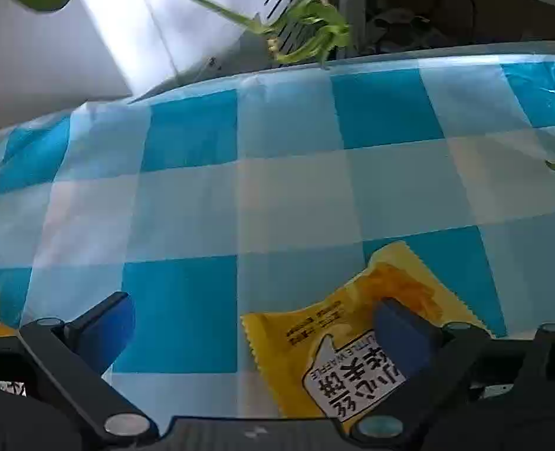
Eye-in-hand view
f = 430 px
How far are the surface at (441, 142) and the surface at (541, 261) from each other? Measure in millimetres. Roughly 83 millimetres.
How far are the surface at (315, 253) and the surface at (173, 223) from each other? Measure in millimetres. Roughly 72 millimetres.
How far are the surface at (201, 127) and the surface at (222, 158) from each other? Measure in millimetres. Roughly 28 millimetres.
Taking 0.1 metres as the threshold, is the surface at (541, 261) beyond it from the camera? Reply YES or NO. YES
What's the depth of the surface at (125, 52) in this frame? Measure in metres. Maybe 0.233 metres.
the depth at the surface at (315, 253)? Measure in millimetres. About 196 millimetres.
